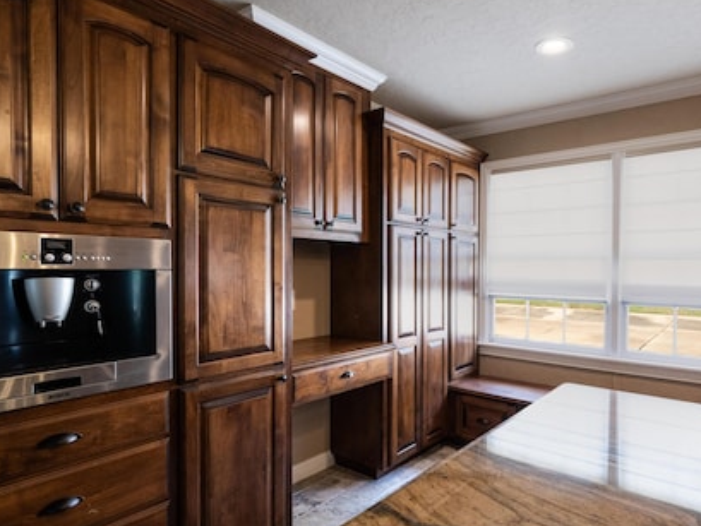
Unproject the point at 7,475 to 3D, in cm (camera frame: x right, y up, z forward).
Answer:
(-96, -61, 145)

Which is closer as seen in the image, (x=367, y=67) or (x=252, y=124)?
(x=252, y=124)

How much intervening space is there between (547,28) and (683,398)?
7.99 feet

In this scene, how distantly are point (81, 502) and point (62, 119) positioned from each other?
1208 mm

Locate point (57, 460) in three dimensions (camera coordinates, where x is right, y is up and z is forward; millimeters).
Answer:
(-879, -609, 1533)

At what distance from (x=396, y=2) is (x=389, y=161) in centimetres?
94

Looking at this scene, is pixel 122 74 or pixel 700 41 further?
pixel 700 41

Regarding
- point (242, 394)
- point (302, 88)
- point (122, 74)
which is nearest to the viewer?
point (122, 74)

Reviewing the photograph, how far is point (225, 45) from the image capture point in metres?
1.95

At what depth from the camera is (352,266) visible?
10.1 feet

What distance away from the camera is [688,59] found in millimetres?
2412

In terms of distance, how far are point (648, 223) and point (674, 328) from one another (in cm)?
75

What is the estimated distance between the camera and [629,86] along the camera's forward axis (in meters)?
2.84

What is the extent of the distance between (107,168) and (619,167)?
309 cm

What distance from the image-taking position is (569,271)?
3283 millimetres

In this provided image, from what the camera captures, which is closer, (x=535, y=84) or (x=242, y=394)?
(x=242, y=394)

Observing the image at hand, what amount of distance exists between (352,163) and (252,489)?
1813 mm

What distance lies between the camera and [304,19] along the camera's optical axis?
2.36m

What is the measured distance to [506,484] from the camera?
878 millimetres

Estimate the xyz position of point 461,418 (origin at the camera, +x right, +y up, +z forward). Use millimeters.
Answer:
(870, -1198, 3339)

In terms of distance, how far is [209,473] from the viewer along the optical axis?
1876mm

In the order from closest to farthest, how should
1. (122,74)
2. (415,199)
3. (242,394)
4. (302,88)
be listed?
(122,74)
(242,394)
(302,88)
(415,199)

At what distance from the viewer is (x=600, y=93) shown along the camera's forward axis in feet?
9.80
